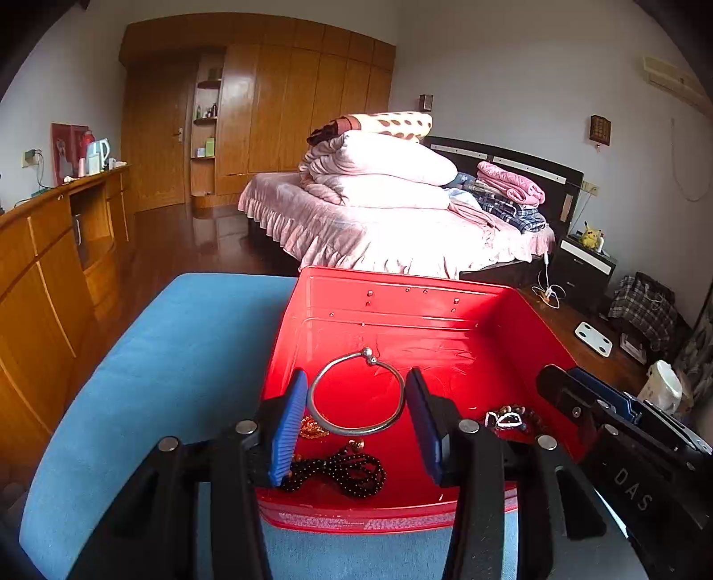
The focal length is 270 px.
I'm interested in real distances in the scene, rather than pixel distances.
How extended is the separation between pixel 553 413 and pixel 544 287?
1.992 m

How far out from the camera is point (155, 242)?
1.829 m

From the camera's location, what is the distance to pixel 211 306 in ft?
0.999

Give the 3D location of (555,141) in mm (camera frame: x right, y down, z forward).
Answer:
(1747, -1432, 1606)

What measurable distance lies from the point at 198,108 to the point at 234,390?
3.544 m

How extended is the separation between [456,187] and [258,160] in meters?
2.224

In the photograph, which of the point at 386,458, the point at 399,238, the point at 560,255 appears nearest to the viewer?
the point at 386,458

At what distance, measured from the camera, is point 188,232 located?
6.816 feet

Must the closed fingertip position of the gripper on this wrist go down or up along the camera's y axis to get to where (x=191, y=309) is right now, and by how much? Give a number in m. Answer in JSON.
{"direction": "up", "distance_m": 0.028}

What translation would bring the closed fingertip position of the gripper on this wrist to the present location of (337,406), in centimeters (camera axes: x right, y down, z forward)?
(-1.6, 4.9, 8.2)

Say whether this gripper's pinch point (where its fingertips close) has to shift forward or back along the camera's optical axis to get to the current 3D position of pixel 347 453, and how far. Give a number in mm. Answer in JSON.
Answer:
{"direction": "forward", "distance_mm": 41}

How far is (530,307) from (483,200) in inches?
63.85

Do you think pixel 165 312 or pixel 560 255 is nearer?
pixel 165 312

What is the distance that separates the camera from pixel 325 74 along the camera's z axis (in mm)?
2499

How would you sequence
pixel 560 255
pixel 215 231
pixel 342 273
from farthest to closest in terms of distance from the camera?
1. pixel 215 231
2. pixel 560 255
3. pixel 342 273

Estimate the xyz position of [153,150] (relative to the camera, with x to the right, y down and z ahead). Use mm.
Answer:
(-2541, -1919, 2306)

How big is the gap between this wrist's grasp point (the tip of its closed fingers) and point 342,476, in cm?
8.2

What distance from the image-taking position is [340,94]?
2760mm

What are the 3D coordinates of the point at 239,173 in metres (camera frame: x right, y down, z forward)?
(-1.359, -1.521, 2.724)

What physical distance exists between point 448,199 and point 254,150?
248.3 cm

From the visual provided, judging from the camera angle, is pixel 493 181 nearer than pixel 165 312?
No

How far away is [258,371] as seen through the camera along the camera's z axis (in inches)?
9.18

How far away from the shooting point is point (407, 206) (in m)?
1.159

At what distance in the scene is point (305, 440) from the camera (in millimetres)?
180

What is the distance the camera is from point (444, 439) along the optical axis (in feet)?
0.237

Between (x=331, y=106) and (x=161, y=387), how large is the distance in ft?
12.080

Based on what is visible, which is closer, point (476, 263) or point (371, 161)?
point (371, 161)
